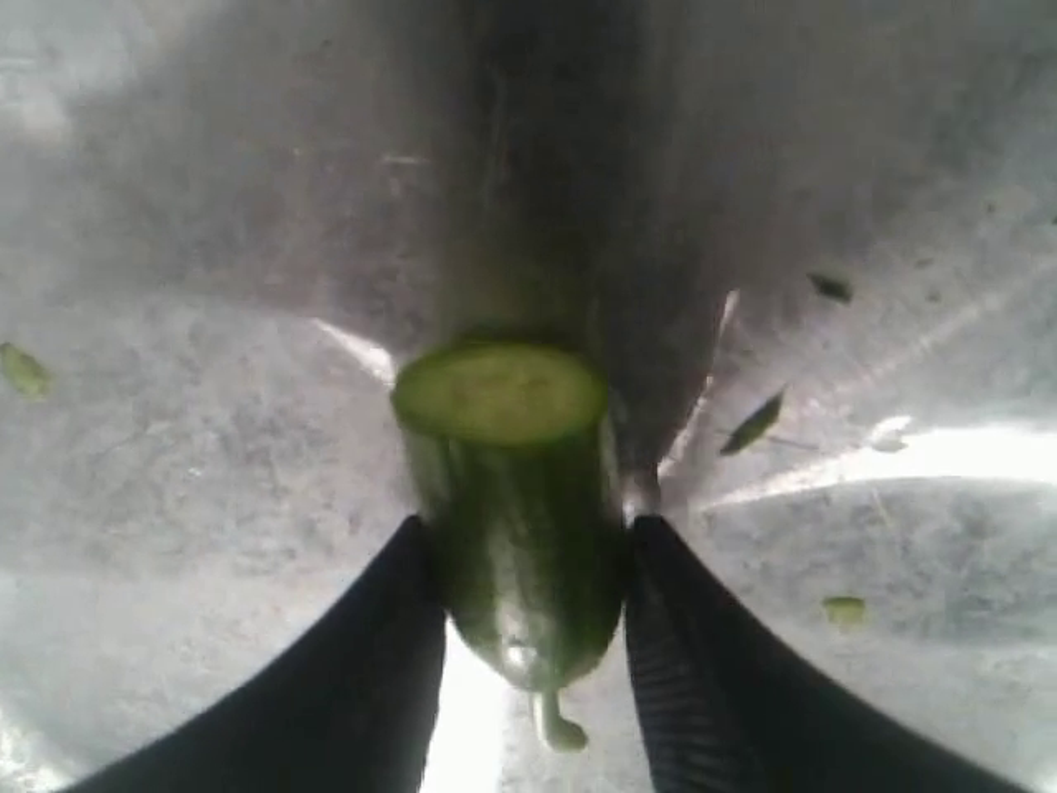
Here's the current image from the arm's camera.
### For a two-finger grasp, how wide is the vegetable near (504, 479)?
2.3 centimetres.

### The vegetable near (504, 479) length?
4.7 centimetres.

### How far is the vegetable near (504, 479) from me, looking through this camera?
9.4 centimetres.

